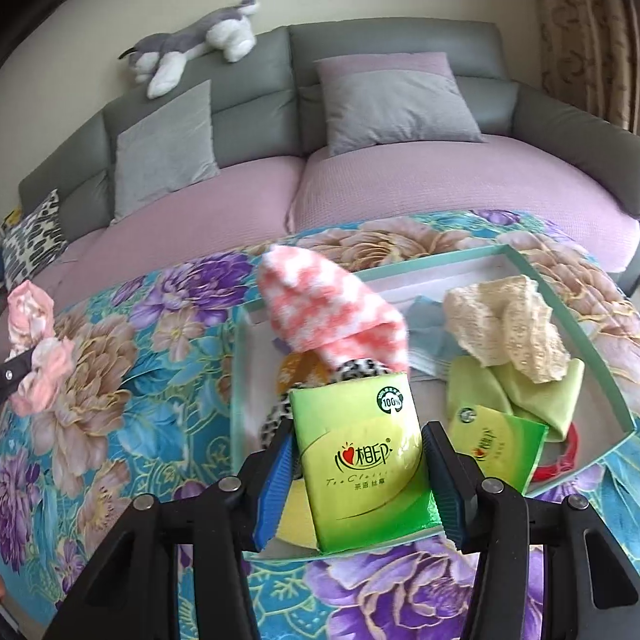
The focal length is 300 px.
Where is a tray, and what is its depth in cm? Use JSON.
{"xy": [602, 416], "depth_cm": 17.7}
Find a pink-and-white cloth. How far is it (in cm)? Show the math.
Position in the image: (320, 307)
Endpoints: (258, 272), (408, 363)
Size in the image = √((408 − 258)² + (363 − 272)²) = 175 px
Actual size ≈ 11.6 cm
Depth = focal length × actual size / size in the image = 300 × 11.6 / 175 = 19.9 cm
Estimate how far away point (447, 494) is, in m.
0.08
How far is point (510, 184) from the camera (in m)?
0.44
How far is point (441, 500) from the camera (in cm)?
8.6
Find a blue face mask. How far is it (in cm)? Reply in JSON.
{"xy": [432, 347], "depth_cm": 21.6}
